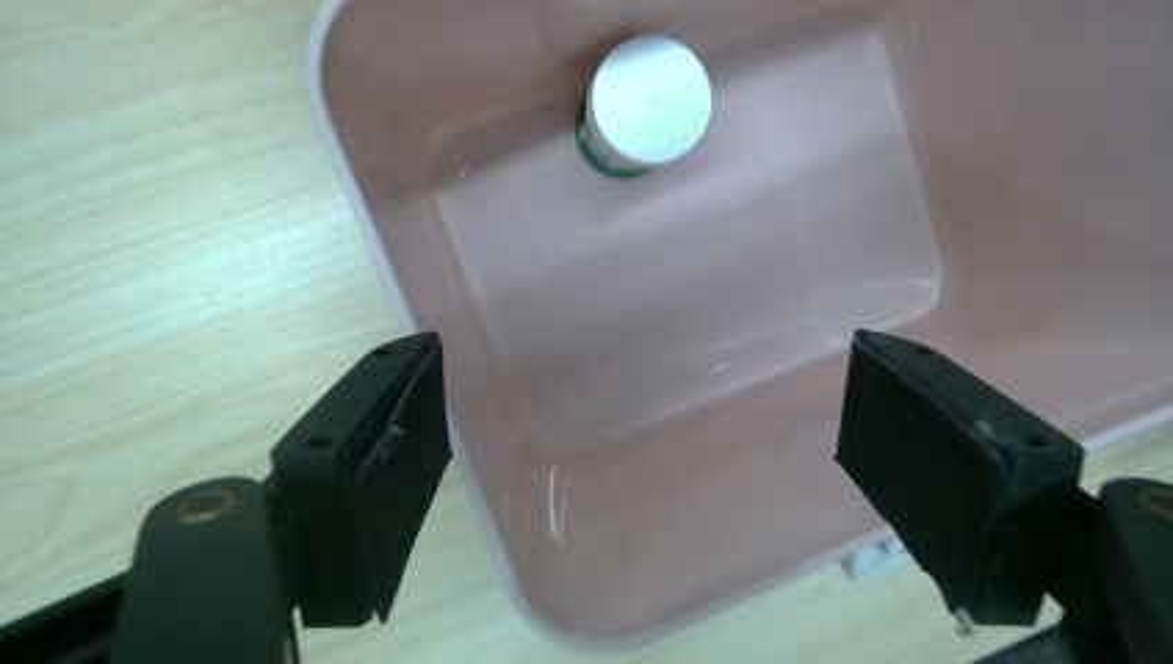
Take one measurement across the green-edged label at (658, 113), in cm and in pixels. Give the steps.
True size ≈ 4.0 cm
Edge pixels: (590, 89), (705, 130)
Size in pixels = sqrt((705 - 590)^2 + (130 - 89)^2) = 122 px
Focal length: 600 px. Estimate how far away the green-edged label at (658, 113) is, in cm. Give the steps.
Depth = focal length * true size / size in pixels = 600 * 4.0 / 122 = 19.7 cm
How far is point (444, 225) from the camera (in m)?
0.243
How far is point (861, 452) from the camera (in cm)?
9.5
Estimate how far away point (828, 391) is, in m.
0.258
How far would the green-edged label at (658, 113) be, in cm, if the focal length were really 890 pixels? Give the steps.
Depth = focal length * true size / size in pixels = 890 * 4.0 / 122 = 29.2 cm
